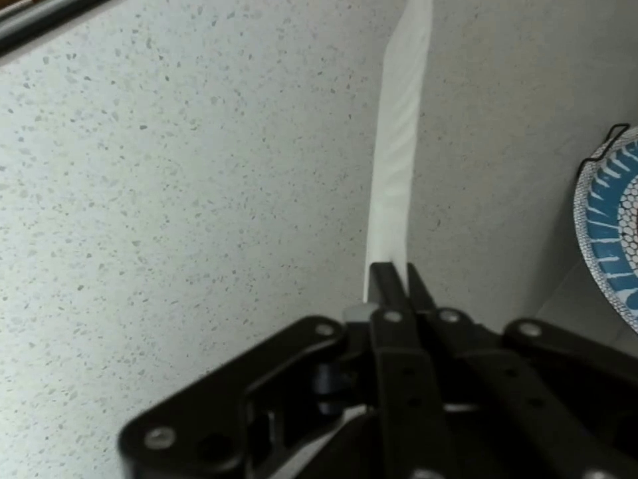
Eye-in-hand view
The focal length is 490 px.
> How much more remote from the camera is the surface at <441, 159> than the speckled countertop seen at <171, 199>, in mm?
178
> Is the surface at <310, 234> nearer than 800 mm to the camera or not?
yep
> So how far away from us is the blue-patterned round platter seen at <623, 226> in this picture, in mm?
663
